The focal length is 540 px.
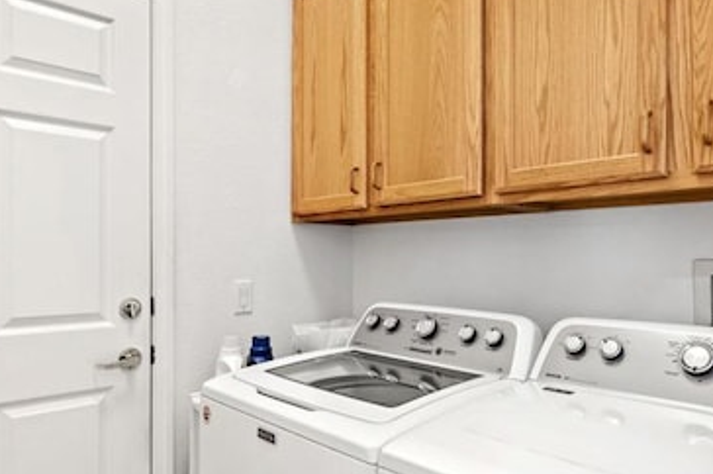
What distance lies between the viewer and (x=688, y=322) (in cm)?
130

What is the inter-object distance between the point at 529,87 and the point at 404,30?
515mm

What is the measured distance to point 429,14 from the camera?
1.63 meters

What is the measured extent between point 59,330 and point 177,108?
0.79 meters

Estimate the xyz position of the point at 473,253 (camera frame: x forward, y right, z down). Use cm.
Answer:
(184, 41, 6)

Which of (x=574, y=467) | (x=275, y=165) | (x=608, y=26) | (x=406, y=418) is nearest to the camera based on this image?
(x=574, y=467)

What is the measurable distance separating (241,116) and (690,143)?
146 centimetres

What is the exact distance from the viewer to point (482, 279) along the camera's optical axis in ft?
5.90

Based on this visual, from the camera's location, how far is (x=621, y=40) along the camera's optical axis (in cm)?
119

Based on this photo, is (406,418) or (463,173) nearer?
(406,418)

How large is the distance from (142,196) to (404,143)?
0.85 metres

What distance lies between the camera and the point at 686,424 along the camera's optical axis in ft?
3.11

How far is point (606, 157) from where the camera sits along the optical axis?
1.20m

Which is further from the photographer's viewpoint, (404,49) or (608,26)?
(404,49)

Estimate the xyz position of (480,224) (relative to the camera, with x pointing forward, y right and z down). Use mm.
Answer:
(1828, 428, -37)

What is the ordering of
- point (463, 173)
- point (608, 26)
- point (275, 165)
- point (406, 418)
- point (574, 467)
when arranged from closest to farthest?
1. point (574, 467)
2. point (406, 418)
3. point (608, 26)
4. point (463, 173)
5. point (275, 165)

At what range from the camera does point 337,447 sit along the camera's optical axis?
97 cm

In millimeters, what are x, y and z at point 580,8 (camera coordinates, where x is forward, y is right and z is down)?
(1269, 517, -514)

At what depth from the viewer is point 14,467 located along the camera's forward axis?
1534mm

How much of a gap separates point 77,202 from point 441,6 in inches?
47.3

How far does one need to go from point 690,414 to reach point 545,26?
0.94 m

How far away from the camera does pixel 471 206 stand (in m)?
1.53

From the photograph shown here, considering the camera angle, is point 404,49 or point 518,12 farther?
point 404,49
